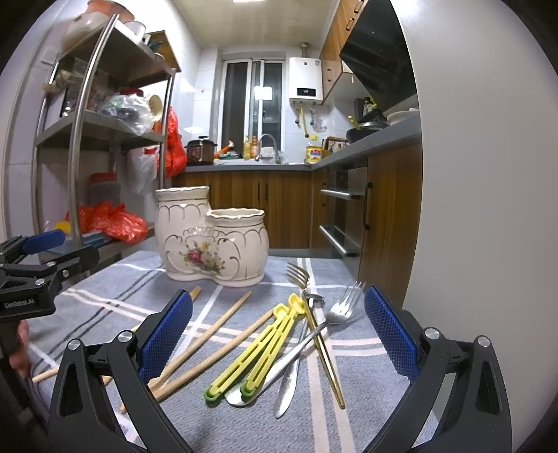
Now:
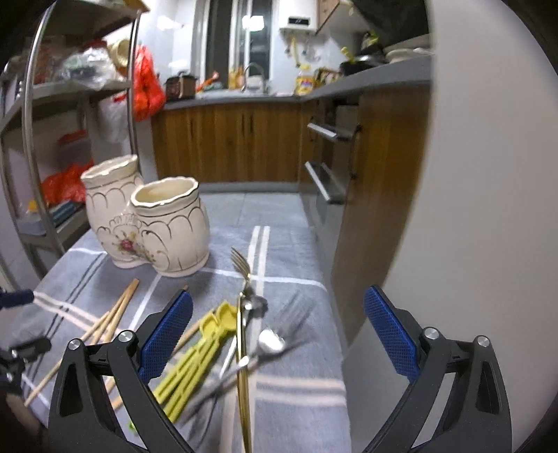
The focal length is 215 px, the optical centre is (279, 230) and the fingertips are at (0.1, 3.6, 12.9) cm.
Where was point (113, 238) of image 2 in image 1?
[183, 247]
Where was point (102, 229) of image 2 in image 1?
[173, 237]
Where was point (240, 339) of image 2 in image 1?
[311, 317]
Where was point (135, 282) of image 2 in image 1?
[197, 289]
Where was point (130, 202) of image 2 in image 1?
[206, 217]
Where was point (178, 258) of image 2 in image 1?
[246, 266]
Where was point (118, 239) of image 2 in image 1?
[188, 248]
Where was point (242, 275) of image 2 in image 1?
[297, 284]
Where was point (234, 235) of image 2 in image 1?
[282, 262]
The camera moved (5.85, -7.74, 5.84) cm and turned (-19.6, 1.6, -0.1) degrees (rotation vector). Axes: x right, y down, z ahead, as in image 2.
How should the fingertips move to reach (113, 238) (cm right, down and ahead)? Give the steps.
In image 1: (183, 247)
Lens distortion: significant, but it mostly cancels in the depth
Without the rotation = (183, 247) rotated by (19.6, -1.6, 0.1) degrees = (172, 172)
Parallax in y = 172 - 238 = -66 px
Pixels from centre = 172 - 230 = -58 px
Depth = (focal length * move down - pixels from centre * move ahead) / parallax = (215 * (-7.74) - (-58) * 5.84) / (-66) = (-1664.1 - (-338.72)) / (-66) = -1325.38 / (-66) = 20.1 cm
Right of the camera ≈ -19.8 cm
Down from the camera ≈ 1.0 cm
Offset = (right, down, depth) - fingertips = (-19.8, 1.0, 20.1) - (0.1, 3.6, 12.9) = (-19.9, -2.6, 7.2) cm
Between the fingers? no
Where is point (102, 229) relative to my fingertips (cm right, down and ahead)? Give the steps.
In image 1: (173, 237)
Lens distortion: significant, but it mostly cancels in the depth
Without the rotation = (173, 237) rotated by (19.6, -1.6, 0.1) degrees = (160, 161)
Parallax in y = 161 - 229 = -68 px
Pixels from centre = 161 - 230 = -69 px
Depth = (focal length * move down - pixels from centre * move ahead) / parallax = (215 * (-7.74) - (-69) * 5.84) / (-68) = (-1664.1 - (-402.96)) / (-68) = -1261.14 / (-68) = 18.5 cm
Right of the camera ≈ -20.3 cm
Down from the camera ≈ -0.1 cm
Offset = (right, down, depth) - fingertips = (-20.3, -0.1, 18.5) - (0.1, 3.6, 12.9) = (-20.4, -3.7, 5.6) cm
Between the fingers? no
